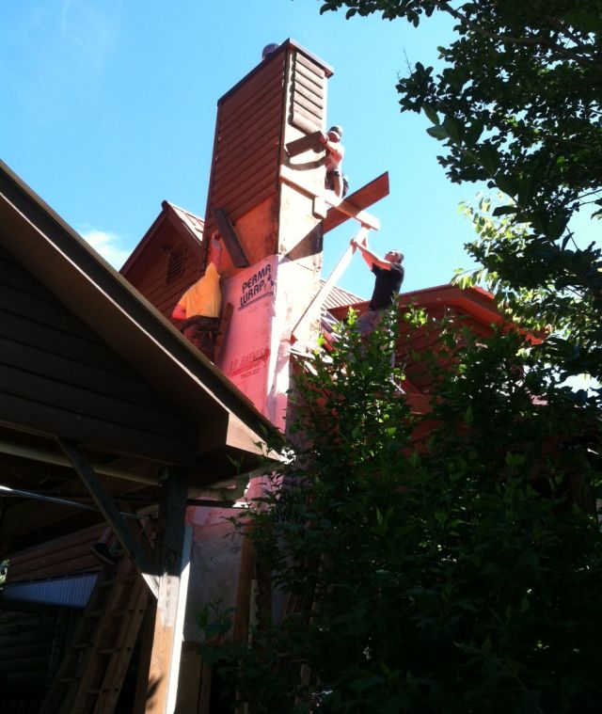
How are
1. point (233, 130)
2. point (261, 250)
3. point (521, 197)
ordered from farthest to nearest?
1. point (233, 130)
2. point (261, 250)
3. point (521, 197)

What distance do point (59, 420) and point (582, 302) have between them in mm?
3951

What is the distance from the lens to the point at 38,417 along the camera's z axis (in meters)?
4.77

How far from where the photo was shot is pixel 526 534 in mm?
3234

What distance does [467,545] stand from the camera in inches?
133

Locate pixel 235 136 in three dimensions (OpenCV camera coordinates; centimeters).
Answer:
(-108, -364, 1248)

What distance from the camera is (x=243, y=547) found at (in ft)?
26.2

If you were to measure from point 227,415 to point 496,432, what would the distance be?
1.83 m

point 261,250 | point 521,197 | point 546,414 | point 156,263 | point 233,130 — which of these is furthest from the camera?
point 156,263

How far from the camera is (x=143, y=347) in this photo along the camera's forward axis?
5113 mm

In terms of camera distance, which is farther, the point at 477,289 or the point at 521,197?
the point at 477,289

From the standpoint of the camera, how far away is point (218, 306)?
35.0 ft

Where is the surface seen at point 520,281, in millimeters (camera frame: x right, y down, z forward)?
(1502, -514, 5152)

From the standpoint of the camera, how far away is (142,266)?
16.1 m

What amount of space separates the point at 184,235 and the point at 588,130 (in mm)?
9963

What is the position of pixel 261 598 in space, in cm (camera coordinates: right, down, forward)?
(-34, 203, 634)

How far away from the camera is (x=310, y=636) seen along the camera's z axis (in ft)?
12.6

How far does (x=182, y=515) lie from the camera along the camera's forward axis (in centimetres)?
530

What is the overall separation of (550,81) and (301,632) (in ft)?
13.2

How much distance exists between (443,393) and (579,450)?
96 centimetres

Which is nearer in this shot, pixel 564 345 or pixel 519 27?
pixel 564 345

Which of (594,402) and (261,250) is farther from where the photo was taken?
(261,250)

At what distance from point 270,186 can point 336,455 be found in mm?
6770
